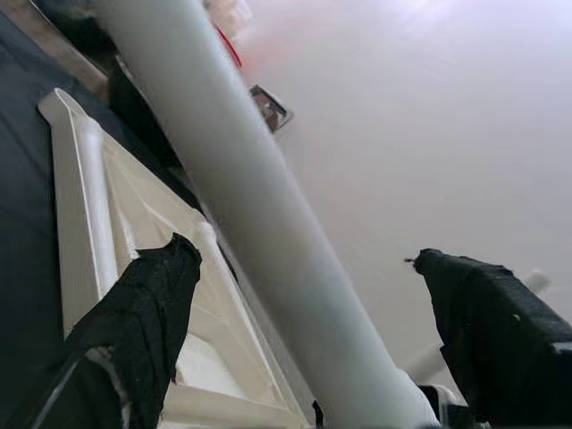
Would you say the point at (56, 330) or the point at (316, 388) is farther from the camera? the point at (56, 330)
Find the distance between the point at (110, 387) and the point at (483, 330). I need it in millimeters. about 71 millimetres
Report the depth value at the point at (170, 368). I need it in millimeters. about 78 millimetres
